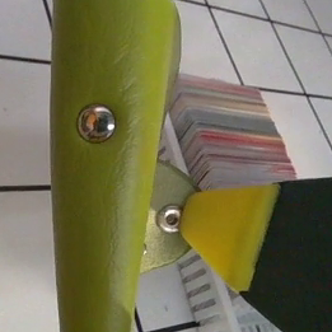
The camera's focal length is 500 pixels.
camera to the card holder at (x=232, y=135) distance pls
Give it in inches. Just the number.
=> 13.8
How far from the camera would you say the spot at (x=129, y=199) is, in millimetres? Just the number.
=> 76
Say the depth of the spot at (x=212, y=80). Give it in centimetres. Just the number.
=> 37.1
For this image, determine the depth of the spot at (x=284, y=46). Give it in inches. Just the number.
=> 23.4
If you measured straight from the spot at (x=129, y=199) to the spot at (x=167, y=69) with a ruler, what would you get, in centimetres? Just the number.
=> 2.1
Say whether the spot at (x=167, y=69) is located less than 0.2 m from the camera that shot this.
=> Yes
